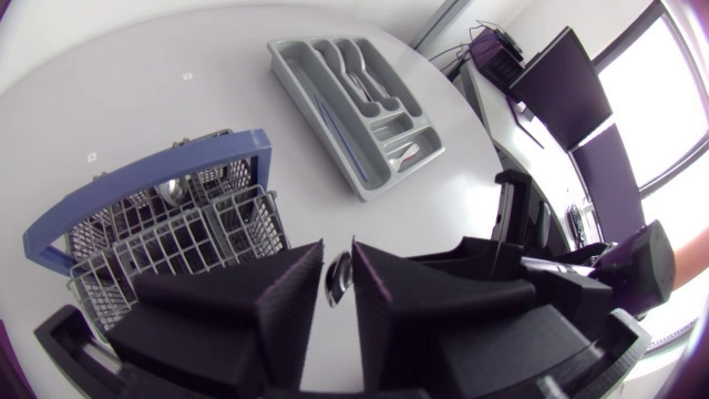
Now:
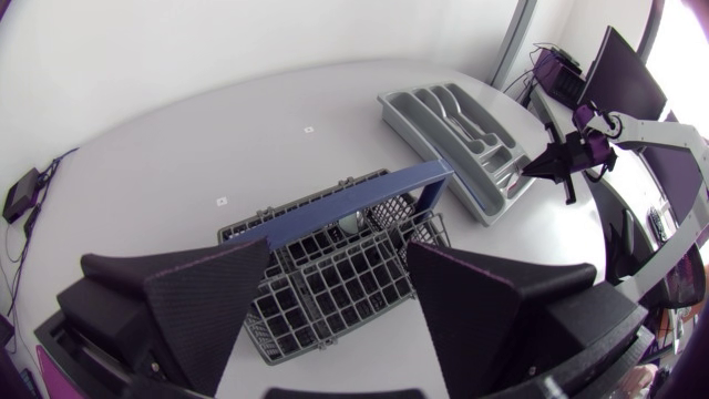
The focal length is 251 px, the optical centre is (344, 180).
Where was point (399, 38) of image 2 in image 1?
out of view
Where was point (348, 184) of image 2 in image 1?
[182, 147]
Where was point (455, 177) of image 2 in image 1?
[335, 143]
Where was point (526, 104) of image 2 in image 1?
[453, 77]
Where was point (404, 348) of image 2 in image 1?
hidden
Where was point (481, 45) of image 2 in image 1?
[416, 9]
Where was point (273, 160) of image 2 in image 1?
[144, 111]
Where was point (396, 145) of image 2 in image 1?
[277, 99]
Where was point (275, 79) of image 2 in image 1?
[173, 20]
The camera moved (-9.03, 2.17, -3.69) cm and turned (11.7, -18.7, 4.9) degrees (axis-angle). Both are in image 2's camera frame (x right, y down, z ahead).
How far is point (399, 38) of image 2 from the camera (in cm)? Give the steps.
Match in image 1: out of view, so can't triangulate
Estimated depth ≈ 75.8 cm
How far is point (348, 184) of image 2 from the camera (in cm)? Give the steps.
Match in image 1: (182, 147)
Lens distortion: too large to triangulate
Estimated depth ≈ 29.3 cm
